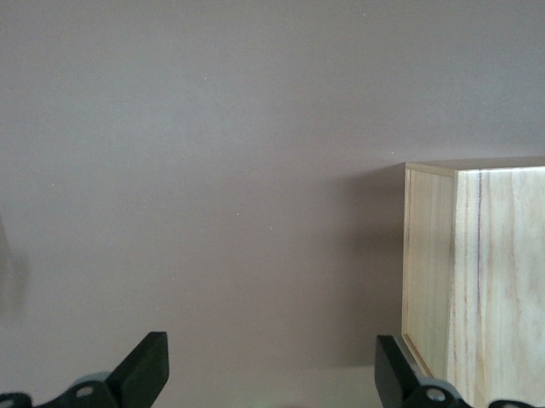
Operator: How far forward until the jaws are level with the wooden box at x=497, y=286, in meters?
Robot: Around 0.294 m forward.
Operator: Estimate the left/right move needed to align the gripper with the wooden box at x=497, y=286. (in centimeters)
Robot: Estimate: 27.6 cm right.
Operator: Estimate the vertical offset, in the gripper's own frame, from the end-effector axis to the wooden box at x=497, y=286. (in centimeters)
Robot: Go 4.8 cm down.
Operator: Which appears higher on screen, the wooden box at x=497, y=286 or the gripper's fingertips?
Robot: The wooden box at x=497, y=286 is higher in the picture.
